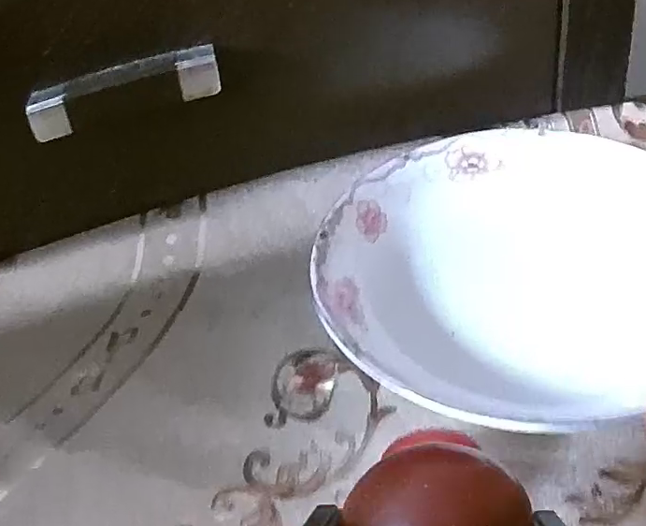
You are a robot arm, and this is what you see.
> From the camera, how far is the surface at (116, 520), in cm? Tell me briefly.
Estimated at 22.2 centimeters.
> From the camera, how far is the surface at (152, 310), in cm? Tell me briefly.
Estimated at 30.0 centimeters.
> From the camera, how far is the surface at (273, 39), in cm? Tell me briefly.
Estimated at 30.7 centimeters.
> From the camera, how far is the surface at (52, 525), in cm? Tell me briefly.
Estimated at 22.3 centimeters.
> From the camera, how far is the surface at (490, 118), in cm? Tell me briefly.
Estimated at 35.4 centimeters.
